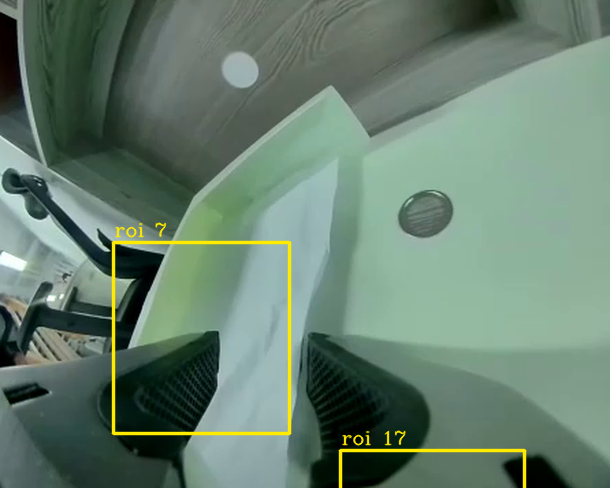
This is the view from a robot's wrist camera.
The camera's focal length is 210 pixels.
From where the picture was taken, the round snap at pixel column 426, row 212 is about 10.6 cm away.
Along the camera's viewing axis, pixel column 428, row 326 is 8.4 cm out.
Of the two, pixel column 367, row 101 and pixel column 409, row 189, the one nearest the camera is pixel column 409, row 189.
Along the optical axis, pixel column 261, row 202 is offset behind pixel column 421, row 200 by 10.3 cm.
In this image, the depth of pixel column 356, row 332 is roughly 10.3 cm.
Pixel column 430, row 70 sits 14.6 cm from the camera.
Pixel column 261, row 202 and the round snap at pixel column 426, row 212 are 15.7 cm apart.
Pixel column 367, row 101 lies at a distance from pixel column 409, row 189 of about 13.5 cm.
